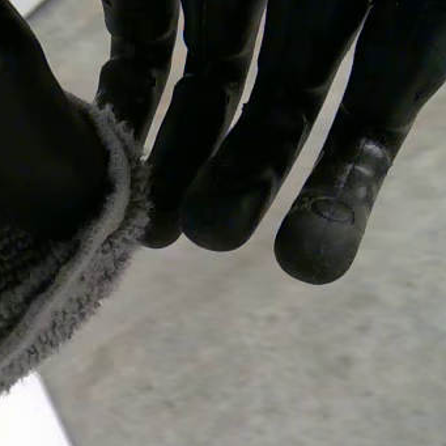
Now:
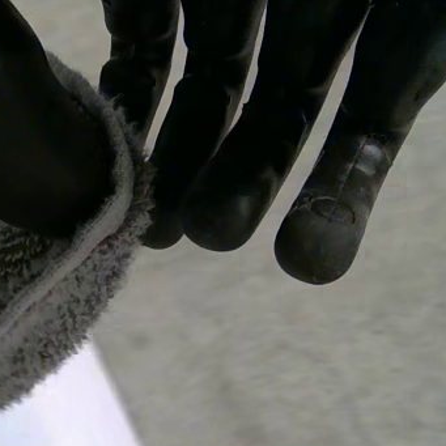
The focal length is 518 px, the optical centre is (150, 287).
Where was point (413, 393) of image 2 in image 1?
out of view
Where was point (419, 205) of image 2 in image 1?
[413, 344]
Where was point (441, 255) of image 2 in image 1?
[441, 394]
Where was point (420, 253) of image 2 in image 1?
[420, 391]
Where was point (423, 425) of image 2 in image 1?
out of view
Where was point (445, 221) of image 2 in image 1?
[441, 359]
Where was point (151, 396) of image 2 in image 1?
out of view
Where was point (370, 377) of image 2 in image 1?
out of view
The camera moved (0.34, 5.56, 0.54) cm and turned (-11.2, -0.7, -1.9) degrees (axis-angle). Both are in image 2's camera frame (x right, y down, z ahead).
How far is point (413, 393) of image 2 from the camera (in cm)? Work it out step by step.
In image 1: out of view, so can't triangulate
Depth by eye ~ 62.0 cm
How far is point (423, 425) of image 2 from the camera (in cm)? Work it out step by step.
In image 1: out of view, so can't triangulate
Depth by eye ~ 61.8 cm
